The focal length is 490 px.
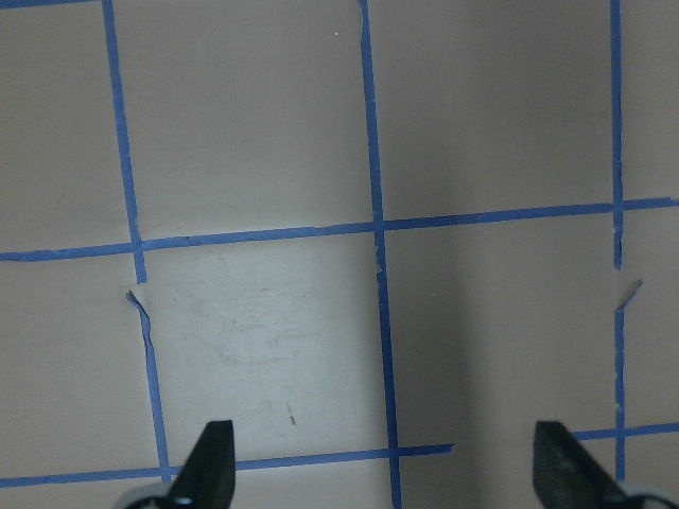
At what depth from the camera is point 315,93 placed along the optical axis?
0.476 metres

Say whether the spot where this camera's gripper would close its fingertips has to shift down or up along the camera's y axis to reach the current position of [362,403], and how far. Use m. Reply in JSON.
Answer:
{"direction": "down", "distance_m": 0.099}

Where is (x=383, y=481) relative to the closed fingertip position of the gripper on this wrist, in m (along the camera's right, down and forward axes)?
(0.030, 0.186, 0.364)

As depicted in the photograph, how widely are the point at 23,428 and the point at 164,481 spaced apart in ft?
0.515

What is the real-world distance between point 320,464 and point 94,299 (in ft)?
0.953

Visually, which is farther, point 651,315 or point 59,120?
point 651,315

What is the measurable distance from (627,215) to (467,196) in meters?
0.164

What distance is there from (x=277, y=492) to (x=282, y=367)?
5.48 inches

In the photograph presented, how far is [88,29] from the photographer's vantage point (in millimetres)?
466

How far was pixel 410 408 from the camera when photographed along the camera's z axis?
51.6 cm

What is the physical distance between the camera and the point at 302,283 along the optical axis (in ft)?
1.634

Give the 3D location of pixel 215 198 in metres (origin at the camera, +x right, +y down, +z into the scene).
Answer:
(-0.127, -0.054, 0.487)

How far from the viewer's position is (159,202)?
487 mm

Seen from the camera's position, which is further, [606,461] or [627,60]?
[606,461]

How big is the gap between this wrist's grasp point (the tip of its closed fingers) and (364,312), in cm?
34.2

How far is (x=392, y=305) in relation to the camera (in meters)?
0.502

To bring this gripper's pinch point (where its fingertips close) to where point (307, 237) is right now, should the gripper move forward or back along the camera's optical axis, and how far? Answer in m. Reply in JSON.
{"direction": "forward", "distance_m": 0.332}

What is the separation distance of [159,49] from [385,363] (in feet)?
1.253

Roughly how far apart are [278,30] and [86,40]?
18.4 cm

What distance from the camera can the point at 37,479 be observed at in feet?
1.705

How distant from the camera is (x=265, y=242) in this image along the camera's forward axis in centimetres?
49.3

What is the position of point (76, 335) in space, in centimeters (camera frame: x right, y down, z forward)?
(-27.3, 8.4, 50.1)

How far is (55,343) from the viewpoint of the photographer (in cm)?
50.2

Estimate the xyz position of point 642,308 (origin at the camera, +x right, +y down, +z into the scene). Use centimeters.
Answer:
(30.8, 5.6, 50.6)
